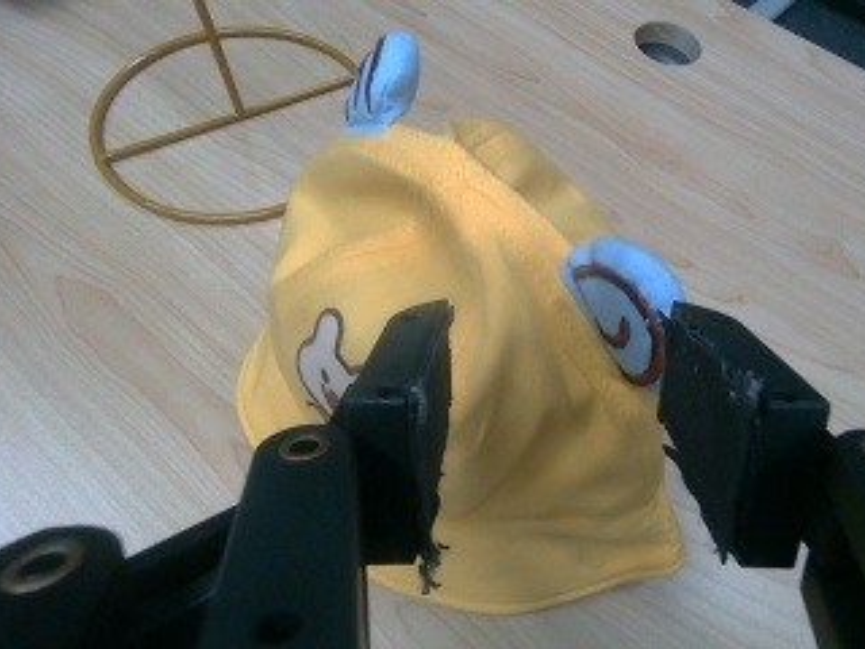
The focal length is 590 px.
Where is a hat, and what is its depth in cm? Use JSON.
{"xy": [433, 217], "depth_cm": 17.3}
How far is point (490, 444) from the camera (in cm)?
17.2
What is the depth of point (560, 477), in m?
0.19
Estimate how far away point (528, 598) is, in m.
0.23
